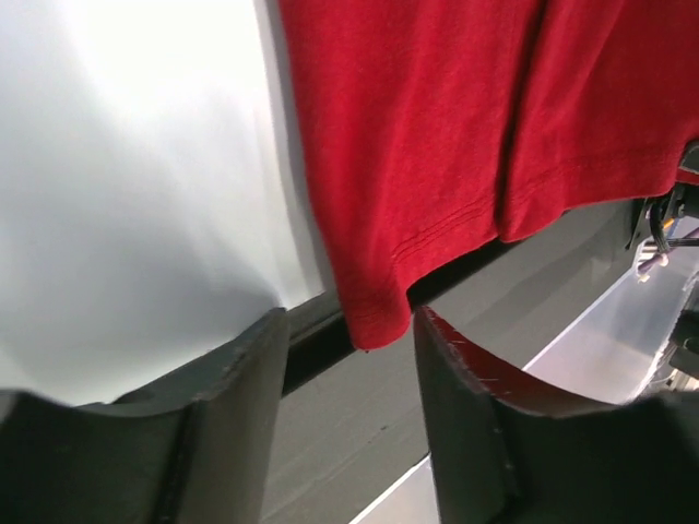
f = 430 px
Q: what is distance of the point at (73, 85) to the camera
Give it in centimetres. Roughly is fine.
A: Approximately 9cm.
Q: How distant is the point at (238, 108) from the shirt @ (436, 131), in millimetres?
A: Best guess: 78mm.
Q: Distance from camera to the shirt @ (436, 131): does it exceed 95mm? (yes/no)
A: Yes
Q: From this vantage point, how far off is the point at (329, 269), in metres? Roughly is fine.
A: The camera is 0.16m from the point at (329, 269).
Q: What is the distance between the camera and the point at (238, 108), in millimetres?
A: Close to 113mm.
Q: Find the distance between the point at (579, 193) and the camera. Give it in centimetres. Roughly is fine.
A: Close to 23cm.
